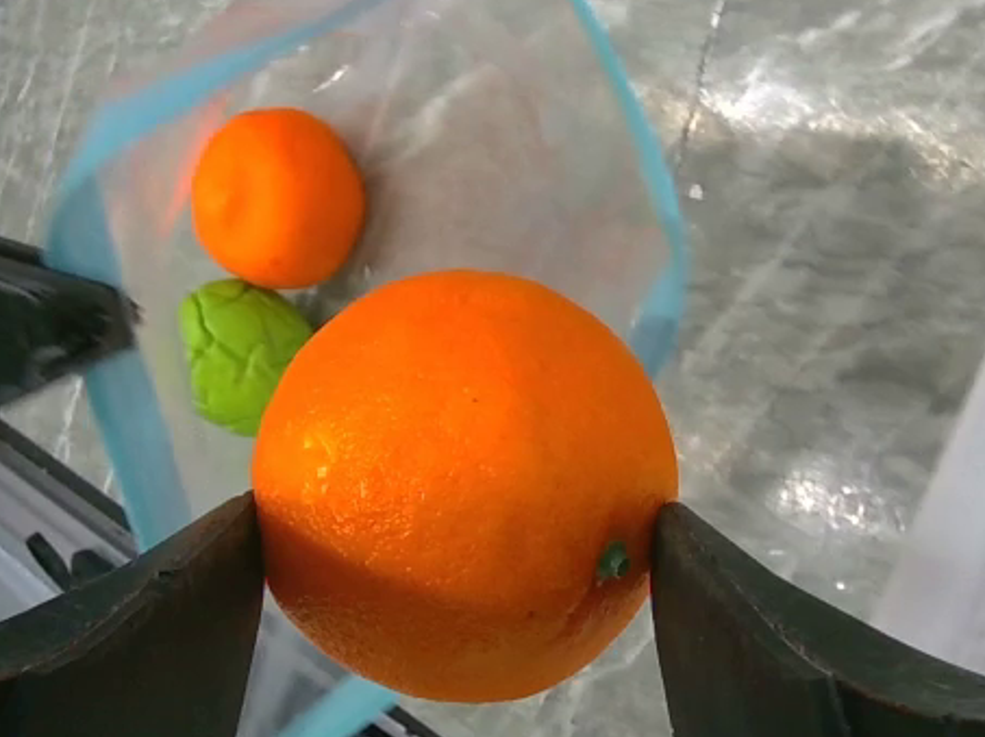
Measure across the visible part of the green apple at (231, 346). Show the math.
Real size ≈ 5.9 cm
Opposite edges: (196, 409), (263, 290)
Size in pixels = √((263 - 196)² + (409 - 290)²) = 137 px
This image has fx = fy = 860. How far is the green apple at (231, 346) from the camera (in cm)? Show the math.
Depth = focal length × real size / size in pixels = 860 × 5.9 / 137 = 37.0 cm
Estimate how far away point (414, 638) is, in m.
0.128
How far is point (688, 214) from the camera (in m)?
0.289
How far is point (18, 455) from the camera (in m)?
0.609
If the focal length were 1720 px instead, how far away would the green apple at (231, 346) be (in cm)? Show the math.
Depth = focal length × real size / size in pixels = 1720 × 5.9 / 137 = 74.1 cm
